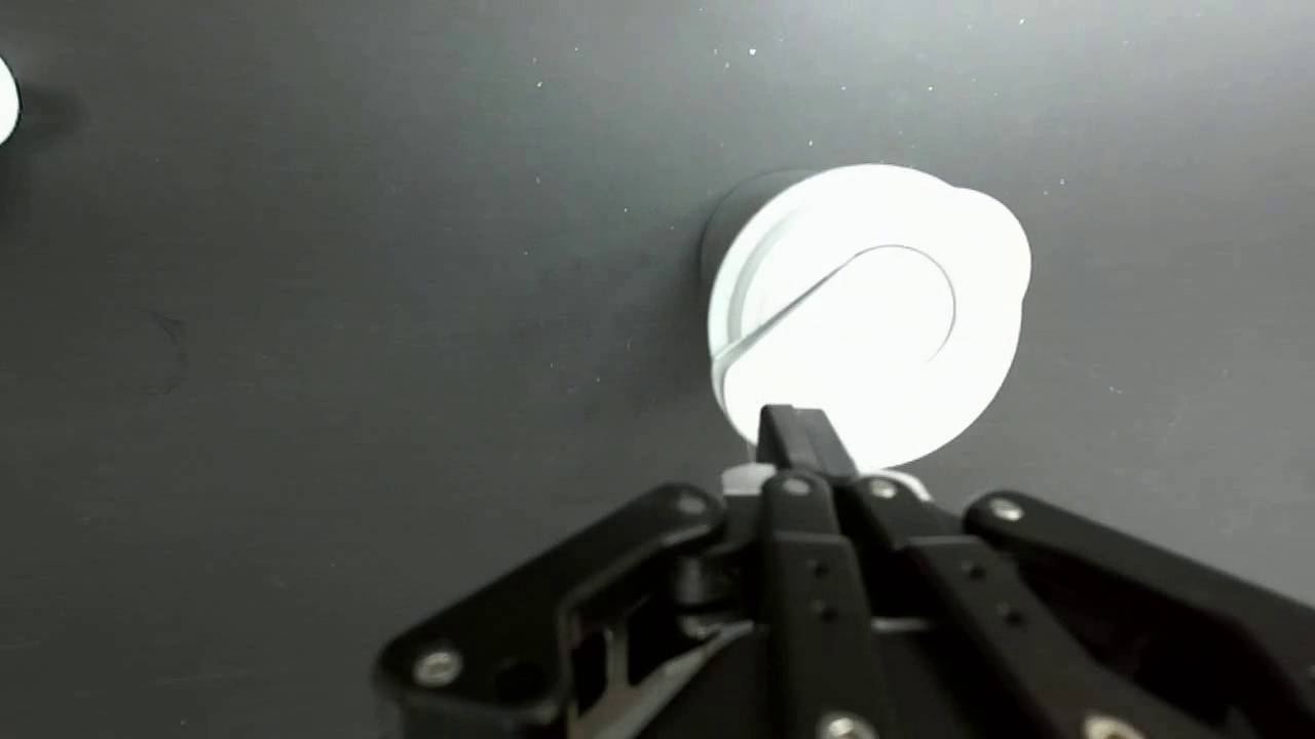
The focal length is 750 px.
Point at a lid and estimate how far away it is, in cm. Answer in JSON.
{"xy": [869, 285], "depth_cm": 20.3}
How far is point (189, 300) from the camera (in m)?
0.466
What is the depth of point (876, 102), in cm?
42.1
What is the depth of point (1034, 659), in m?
0.079
